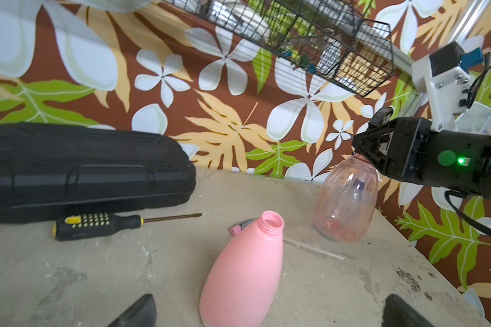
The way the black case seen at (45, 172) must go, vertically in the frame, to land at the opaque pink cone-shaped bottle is down.
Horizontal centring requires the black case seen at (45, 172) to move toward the right.
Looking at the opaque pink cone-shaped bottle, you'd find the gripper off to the right in this shot.
